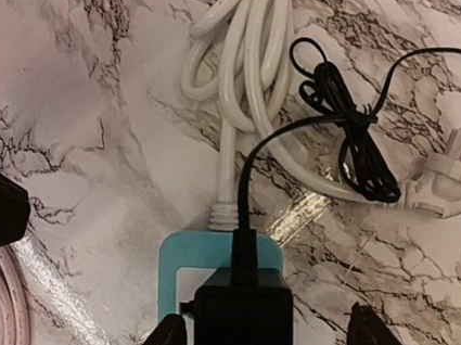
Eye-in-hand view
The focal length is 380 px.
1. If y grows downward from the top of the photo, does the white plug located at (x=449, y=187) have a smaller y than the black adapter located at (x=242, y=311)?
yes
2. If you scatter-plot the objects' pixel coordinates on matplotlib's default y-up axes without inverting them, which of the black adapter or the white plug is plotted higher?
the black adapter
3. In a depth image where larger numbers mean farther from the camera, which would have the smaller value, the black adapter or the white plug?
the black adapter
4. With only leftward moves allowed in the camera's view, which of the white plug or the black adapter should be moved to close the gap between them?
the white plug
5. If a laser dot intended for the white plug fell on the black adapter, would the dot be off to the left or right of where it should be?
left
